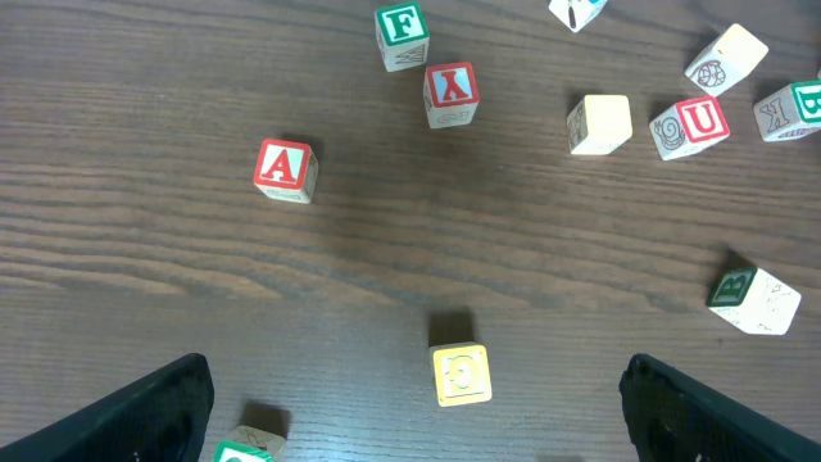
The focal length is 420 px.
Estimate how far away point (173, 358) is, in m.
0.253
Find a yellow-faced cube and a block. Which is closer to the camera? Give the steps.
Yellow-faced cube: at (457, 359), depth ≈ 23.2 cm
Block: at (731, 57), depth ≈ 28.1 cm
Compare the depths: 23.2 < 28.1
Answer: yellow-faced cube
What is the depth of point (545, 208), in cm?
28.5
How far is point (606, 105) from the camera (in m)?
0.268
